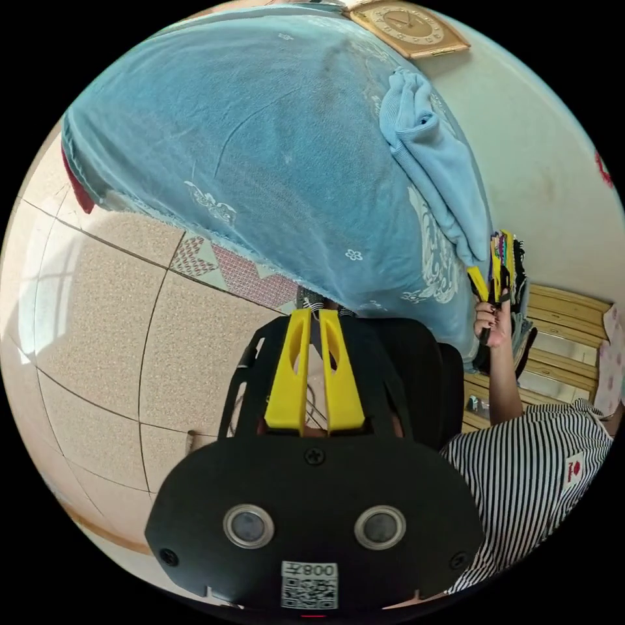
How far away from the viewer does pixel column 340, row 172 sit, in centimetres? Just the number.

14.3

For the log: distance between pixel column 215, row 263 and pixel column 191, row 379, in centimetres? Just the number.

55.5

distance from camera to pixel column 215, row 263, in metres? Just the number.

0.657

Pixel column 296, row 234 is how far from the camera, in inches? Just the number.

10.0

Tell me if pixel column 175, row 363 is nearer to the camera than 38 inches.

Yes.

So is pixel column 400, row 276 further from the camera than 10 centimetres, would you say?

Yes.

